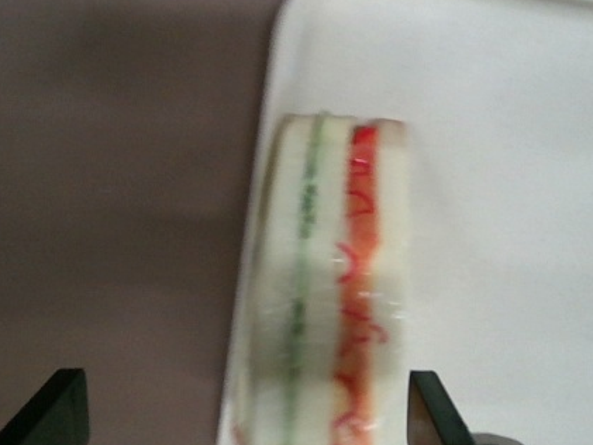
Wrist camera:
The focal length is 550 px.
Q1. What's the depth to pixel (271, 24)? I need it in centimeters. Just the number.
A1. 20.9

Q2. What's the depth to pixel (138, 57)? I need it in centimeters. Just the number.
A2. 21.5

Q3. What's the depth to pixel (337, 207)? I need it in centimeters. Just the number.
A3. 19.5

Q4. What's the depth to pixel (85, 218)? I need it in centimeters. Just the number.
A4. 24.3

